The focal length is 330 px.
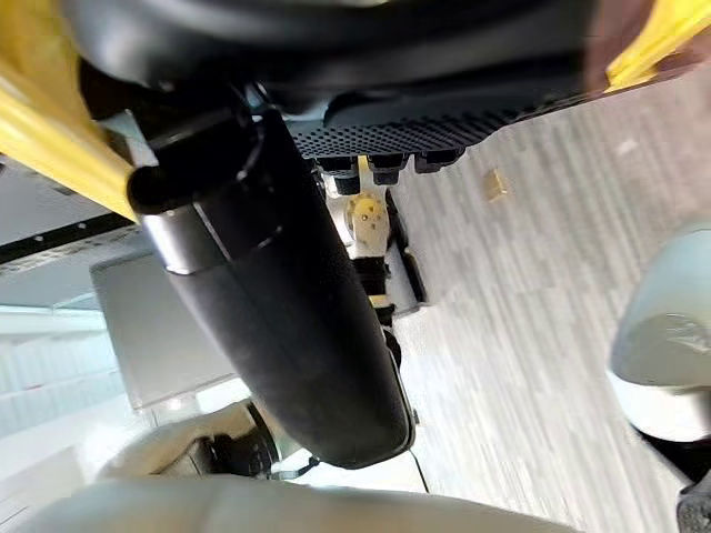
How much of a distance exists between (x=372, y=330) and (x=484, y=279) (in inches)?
41.83

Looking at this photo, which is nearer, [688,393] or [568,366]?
[688,393]

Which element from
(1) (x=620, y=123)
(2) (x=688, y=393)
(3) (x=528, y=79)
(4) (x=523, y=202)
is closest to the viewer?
(3) (x=528, y=79)

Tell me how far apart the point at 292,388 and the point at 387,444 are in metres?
0.03

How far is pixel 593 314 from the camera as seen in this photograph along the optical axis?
770 millimetres

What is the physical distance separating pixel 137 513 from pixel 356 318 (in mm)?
173

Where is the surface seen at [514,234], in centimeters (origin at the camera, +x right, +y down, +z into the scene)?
(43.0, -11.5, 90.2)

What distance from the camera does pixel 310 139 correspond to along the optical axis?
2.90 inches

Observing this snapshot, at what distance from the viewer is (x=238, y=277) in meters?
0.05

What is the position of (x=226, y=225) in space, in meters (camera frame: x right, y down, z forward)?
(-0.018, -0.007, 0.048)

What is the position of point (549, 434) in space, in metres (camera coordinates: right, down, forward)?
(0.568, 0.457, 0.981)

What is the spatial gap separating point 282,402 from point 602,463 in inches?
43.22

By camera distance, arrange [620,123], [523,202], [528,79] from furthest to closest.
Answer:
[523,202] → [620,123] → [528,79]

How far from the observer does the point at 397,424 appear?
8.1cm

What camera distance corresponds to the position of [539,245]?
847mm

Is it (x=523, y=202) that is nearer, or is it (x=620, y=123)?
(x=620, y=123)

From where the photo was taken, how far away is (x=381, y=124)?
0.07 m

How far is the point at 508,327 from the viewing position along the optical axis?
1013mm

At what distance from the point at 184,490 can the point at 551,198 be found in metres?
0.88

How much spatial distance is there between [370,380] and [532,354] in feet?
3.40

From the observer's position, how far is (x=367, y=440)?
0.251 ft

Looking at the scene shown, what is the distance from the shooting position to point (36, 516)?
0.15 metres

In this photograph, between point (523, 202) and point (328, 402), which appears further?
point (523, 202)
